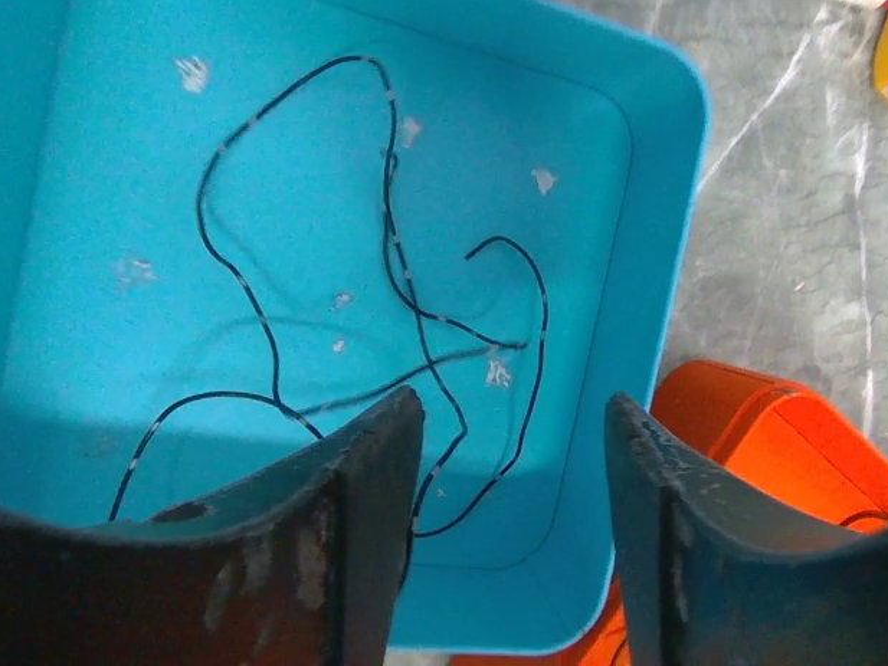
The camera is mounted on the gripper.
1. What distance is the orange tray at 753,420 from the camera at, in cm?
Roughly 20 centimeters
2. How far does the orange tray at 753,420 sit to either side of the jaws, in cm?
7 centimeters to the right
